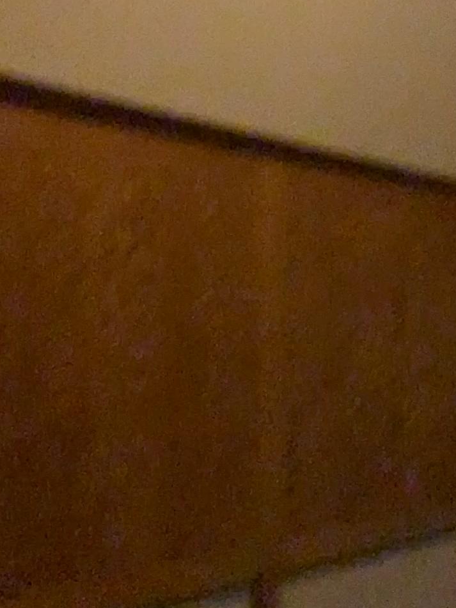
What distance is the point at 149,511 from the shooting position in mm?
2854

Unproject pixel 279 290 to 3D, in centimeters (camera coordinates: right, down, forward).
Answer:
(16, -4, 325)

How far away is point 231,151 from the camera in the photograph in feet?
10.2

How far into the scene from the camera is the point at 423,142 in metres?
3.89

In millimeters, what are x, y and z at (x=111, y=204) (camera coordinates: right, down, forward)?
(-313, -269, 2756)

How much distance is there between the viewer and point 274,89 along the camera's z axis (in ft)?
10.8

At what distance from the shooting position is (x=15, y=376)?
252 centimetres

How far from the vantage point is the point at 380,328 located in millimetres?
3628

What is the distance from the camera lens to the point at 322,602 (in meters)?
3.43

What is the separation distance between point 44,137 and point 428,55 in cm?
192

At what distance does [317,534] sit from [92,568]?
3.10ft

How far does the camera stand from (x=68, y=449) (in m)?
2.64

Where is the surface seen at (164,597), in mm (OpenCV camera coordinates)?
(-176, 812, 2907)

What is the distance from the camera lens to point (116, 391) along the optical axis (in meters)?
2.76
